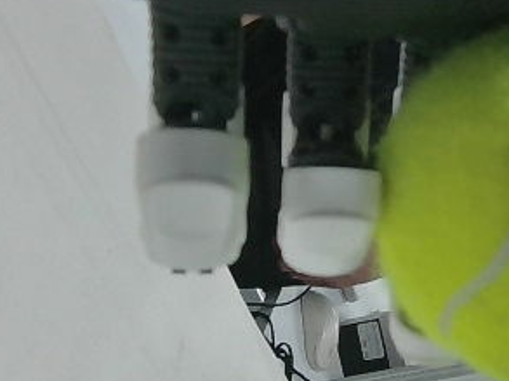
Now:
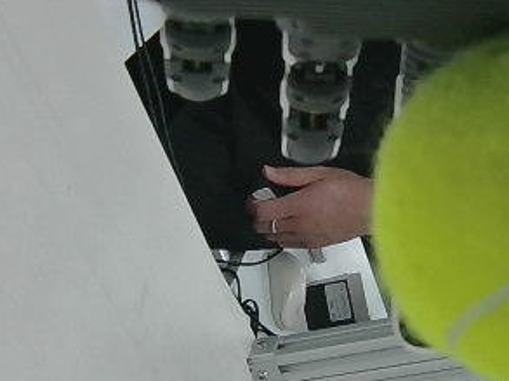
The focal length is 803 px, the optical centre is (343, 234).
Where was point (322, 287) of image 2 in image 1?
[354, 327]
